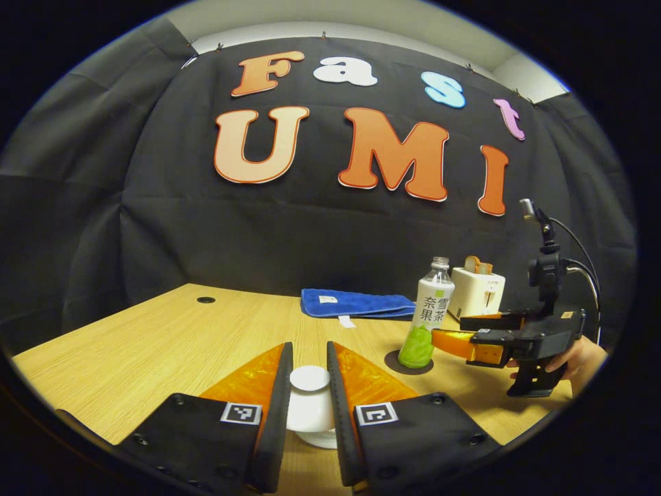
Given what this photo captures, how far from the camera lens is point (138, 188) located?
47.3 cm

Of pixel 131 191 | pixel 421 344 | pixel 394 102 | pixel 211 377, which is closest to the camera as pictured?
pixel 211 377

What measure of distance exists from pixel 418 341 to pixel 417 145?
646mm

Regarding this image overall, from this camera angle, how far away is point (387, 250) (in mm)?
666

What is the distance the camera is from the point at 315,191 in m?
0.636

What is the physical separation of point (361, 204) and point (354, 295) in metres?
0.314

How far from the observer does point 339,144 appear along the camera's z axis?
61.6 centimetres

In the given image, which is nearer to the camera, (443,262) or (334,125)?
(443,262)

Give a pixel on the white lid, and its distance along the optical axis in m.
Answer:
(310,406), 0.079 m

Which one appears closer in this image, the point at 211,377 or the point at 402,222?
the point at 211,377

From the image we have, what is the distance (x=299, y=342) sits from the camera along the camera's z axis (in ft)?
1.335

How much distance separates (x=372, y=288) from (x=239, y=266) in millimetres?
437

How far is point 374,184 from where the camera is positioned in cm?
63.5

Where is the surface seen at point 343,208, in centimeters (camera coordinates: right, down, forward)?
(3.9, -13.4, 64.7)

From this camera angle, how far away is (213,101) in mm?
569

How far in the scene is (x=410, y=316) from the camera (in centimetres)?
56.6

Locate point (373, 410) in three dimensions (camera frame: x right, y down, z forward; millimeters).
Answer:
(19, 70, 61)

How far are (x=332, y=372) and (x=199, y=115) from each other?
3.005ft
